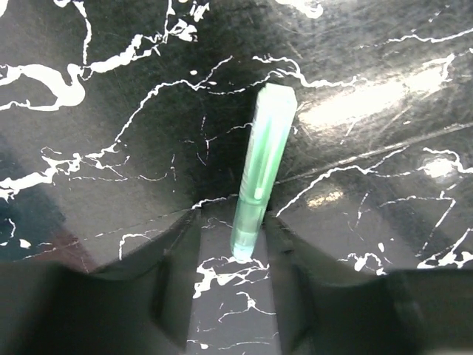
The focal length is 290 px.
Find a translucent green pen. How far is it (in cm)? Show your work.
Position in the image: (260, 170)
Edges: (243, 169), (276, 175)
Apparent span = sqrt((276 - 243)**2 + (175 - 169)**2) = 34 px
Physical span ~ 1.4 cm
Depth = focal length * physical span / apparent span = 290 * 1.4 / 34 = 11.9 cm
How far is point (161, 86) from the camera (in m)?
0.123
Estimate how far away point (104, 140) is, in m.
0.135
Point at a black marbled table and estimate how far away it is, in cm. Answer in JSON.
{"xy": [111, 148], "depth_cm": 13.7}
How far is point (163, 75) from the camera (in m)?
0.120
